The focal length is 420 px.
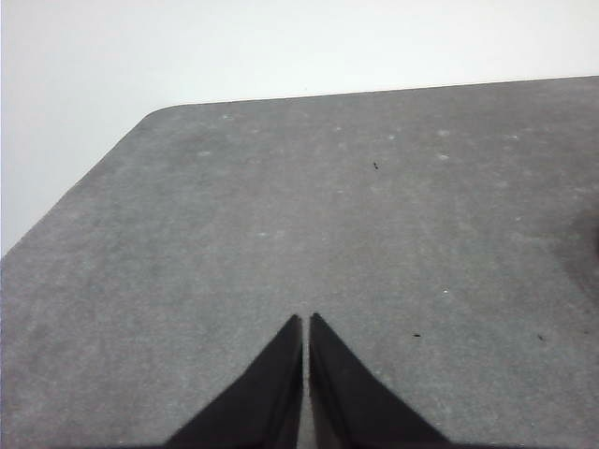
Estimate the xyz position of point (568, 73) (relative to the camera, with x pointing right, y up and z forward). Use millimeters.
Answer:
(413, 240, 673)

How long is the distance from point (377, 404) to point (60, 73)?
777 millimetres

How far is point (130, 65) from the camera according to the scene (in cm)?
67.3

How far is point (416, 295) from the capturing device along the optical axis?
295mm

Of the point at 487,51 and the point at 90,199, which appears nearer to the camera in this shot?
the point at 90,199

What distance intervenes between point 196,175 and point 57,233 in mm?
149

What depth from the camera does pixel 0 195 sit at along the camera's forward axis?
794mm

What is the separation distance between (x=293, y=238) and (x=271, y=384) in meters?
0.28

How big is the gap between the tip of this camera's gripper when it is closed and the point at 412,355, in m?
0.15

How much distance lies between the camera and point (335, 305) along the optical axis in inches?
11.53

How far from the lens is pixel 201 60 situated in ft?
2.19

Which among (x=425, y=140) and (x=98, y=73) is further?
(x=98, y=73)

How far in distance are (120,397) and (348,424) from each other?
0.22 metres

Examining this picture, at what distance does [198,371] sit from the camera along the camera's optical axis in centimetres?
25.5

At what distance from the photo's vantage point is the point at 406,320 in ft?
0.91

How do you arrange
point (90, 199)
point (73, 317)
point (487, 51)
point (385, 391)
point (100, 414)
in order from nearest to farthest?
point (385, 391) < point (100, 414) < point (73, 317) < point (90, 199) < point (487, 51)

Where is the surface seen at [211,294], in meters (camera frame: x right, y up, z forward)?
(-0.069, -0.051, 0.311)

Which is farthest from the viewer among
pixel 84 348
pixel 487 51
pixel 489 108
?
pixel 487 51

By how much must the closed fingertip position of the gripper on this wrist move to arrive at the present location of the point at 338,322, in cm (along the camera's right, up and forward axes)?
(2.0, -3.4, 15.6)

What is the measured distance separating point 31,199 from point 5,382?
651mm

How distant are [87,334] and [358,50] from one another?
55.2 cm

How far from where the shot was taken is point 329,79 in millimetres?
679

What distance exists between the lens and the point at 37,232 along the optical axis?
403mm

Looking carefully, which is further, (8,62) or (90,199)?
(8,62)

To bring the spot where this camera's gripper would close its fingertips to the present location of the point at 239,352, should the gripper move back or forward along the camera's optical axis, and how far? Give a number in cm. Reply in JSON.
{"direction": "forward", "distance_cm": 14.2}

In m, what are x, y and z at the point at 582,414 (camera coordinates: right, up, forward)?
(0.140, -0.096, 0.215)

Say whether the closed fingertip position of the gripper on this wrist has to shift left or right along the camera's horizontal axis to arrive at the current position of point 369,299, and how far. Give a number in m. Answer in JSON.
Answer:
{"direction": "right", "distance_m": 0.043}
